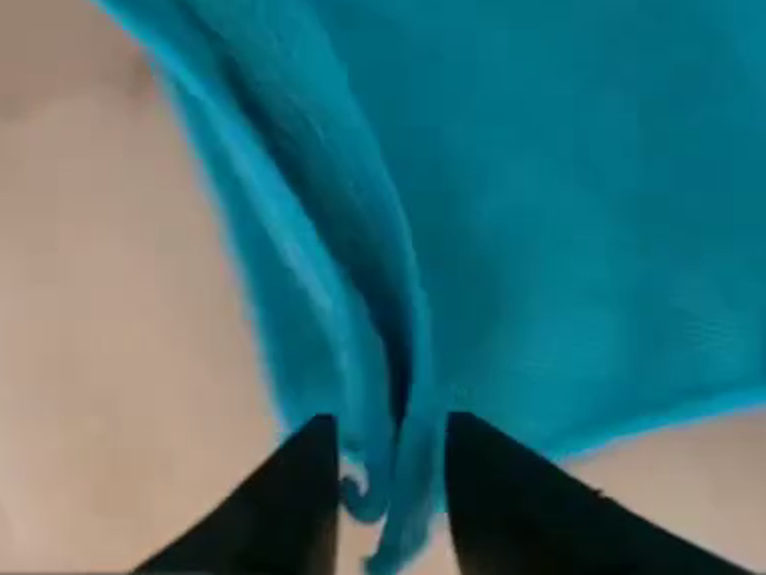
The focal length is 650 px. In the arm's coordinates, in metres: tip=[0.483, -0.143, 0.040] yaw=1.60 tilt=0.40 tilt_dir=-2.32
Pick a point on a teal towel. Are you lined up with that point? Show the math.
Teal towel: at (586, 175)
Spot straight below the gripper: (401, 426)
Error right in the image ≈ 0.033 m
Error up in the image ≈ 0.048 m
Image right, in the arm's axes = (cos(yaw), sin(yaw)) = (cos(1.60), sin(1.60)) = (-0.029, 1.000)
Image up, in the arm's axes = (-sin(yaw), cos(yaw)) = (-1.000, -0.029)
Move = error right * image right + error up * image up = 0.033 * (-0.029, 1.000) + 0.048 * (-1.000, -0.029) = (-0.049, 0.032) m
Goal = tip + move = (0.483, -0.143) + (-0.049, 0.032) = (0.434, -0.111) m
Distance to move = sqrt((-0.049)^2 + 0.032^2) = 0.059 m
Lined up (within 0.02 m)? 0.059 >= 0.02, so no
